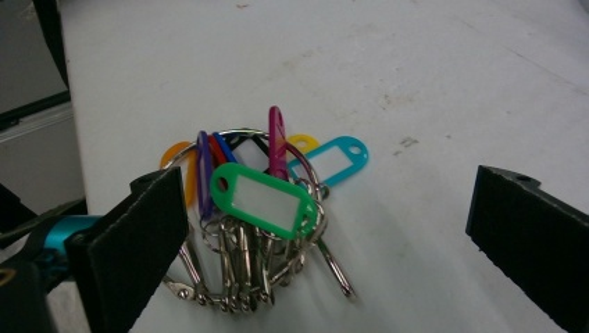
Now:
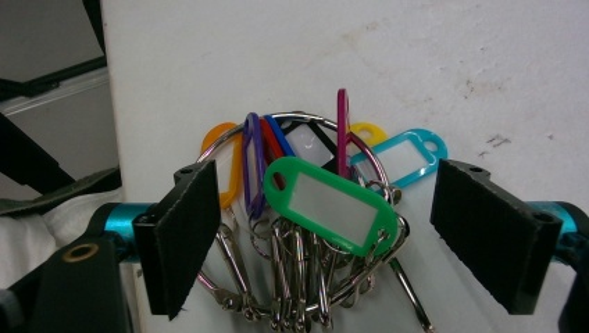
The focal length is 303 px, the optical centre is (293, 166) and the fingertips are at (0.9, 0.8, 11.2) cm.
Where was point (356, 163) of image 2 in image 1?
[292, 167]
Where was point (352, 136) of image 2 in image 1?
[287, 145]
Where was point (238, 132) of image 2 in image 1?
[191, 149]
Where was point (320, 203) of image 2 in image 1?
[256, 199]
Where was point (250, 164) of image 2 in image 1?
[202, 175]
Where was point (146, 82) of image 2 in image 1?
[108, 111]
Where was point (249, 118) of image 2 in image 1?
[199, 136]
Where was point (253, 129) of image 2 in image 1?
[203, 145]
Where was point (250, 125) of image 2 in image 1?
[200, 142]
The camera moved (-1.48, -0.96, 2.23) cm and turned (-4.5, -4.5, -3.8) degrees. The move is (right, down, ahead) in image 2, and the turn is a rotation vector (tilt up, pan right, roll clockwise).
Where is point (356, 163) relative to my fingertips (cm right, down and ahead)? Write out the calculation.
Same point in image 1: (292, 167)
Lens distortion: small
Without the rotation = (292, 167) rotated by (4.5, 4.5, 3.8) degrees = (317, 144)
Disparity in x = 317 - 356 = -39 px
Pixels from centre = 317 - 293 = 24 px
Depth = (focal length * move right - pixels from centre * move ahead) / disparity = (303 * (-1.48) - 24 * 2.23) / (-39) = (-448.44 - 53.52) / (-39) = -501.96 / (-39) = 12.9 cm
Right of the camera = (x - centre x) * depth / focal length = (356 - 293) * 12.9 / 303 = 2.7 cm
Down from the camera = (y - centre y) * depth / focal length = (163 - 166) * 12.9 / 303 = -0.1 cm
Offset = (right, down, depth) - fingertips = (2.7, -0.1, 12.9) - (0.9, 0.8, 11.2) = (1.8, -0.9, 1.7) cm
Between the fingers? no
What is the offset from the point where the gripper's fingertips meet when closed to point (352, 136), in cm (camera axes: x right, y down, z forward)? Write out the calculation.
Same point in image 1: (287, 145)
Lens distortion: small
Without the rotation = (287, 145) rotated by (4.5, 4.5, 3.8) degrees = (313, 121)
Disparity in x = 313 - 352 = -39 px
Pixels from centre = 313 - 293 = 20 px
Depth = (focal length * move right - pixels from centre * move ahead) / disparity = (303 * (-1.48) - 20 * 2.23) / (-39) = (-448.44 - 44.6) / (-39) = -493.04 / (-39) = 12.6 cm
Right of the camera = (x - centre x) * depth / focal length = (352 - 293) * 12.6 / 303 = 2.5 cm
Down from the camera = (y - centre y) * depth / focal length = (136 - 166) * 12.6 / 303 = -1.2 cm
Offset = (right, down, depth) - fingertips = (2.5, -1.2, 12.6) - (0.9, 0.8, 11.2) = (1.6, -2.0, 1.4) cm
Between the fingers? no
